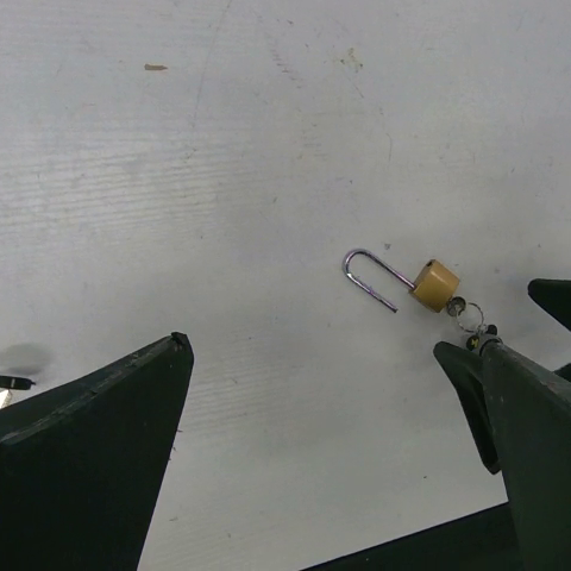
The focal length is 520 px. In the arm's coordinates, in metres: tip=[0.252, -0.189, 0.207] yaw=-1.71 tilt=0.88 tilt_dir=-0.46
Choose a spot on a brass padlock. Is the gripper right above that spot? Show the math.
Brass padlock: at (433, 288)
Going straight down, the gripper lands at: (235, 298)
Error right in the image ≈ 0.136 m
Error up in the image ≈ 0.006 m
Image right, in the arm's axes = (cos(yaw), sin(yaw)) = (cos(-1.71), sin(-1.71)) = (-0.139, -0.990)
Image up, in the arm's axes = (-sin(yaw), cos(yaw)) = (0.990, -0.139)
Move = error right × image right + error up × image up = 0.136 × (-0.139, -0.990) + 0.006 × (0.990, -0.139) = (-0.013, -0.135) m
New position = tip + move = (0.252, -0.189) + (-0.013, -0.135) = (0.239, -0.324) m
Distance to move = √((-0.013)² + (-0.135)²) = 0.136 m
Lined up (within 0.02 m)? 0.136 ≥ 0.02, so no
